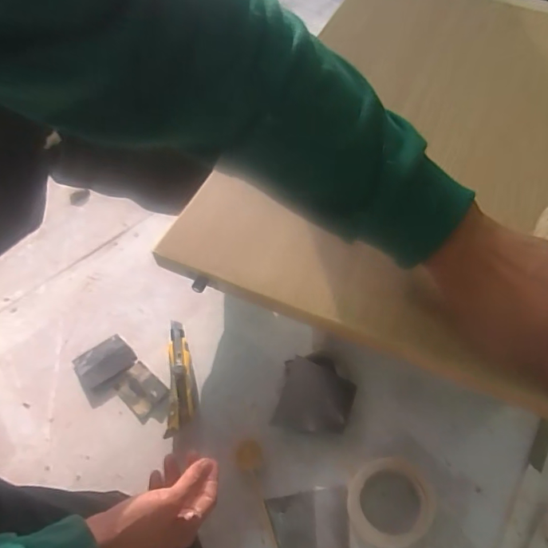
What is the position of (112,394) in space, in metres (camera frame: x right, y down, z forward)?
(-0.230, 0.176, 0.698)

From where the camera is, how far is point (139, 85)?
295 millimetres

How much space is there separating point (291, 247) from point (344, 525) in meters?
0.40

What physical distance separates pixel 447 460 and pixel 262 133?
53.4 centimetres

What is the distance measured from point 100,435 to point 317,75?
576 mm

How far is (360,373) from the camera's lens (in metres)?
0.71

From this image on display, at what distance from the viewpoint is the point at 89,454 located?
65.7 cm

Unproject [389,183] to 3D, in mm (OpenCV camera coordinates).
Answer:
(71, -53, 292)

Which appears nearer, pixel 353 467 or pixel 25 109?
pixel 25 109

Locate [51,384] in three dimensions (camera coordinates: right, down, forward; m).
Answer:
(-0.322, 0.165, 0.716)

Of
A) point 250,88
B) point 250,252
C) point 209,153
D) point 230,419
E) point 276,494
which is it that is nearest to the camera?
point 250,88

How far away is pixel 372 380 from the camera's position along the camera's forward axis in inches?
27.87

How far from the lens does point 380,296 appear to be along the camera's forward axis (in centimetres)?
36.3

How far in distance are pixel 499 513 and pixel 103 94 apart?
2.071 feet

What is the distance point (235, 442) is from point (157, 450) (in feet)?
0.35

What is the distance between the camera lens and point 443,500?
0.58m

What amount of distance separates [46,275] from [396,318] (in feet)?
2.21

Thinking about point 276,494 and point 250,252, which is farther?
point 276,494

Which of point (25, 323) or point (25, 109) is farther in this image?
point (25, 323)

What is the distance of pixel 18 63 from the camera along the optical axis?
10.97 inches

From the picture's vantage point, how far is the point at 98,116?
0.31m

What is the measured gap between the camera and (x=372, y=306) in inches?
14.08

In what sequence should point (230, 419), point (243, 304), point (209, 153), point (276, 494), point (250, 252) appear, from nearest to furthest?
point (209, 153)
point (250, 252)
point (276, 494)
point (230, 419)
point (243, 304)
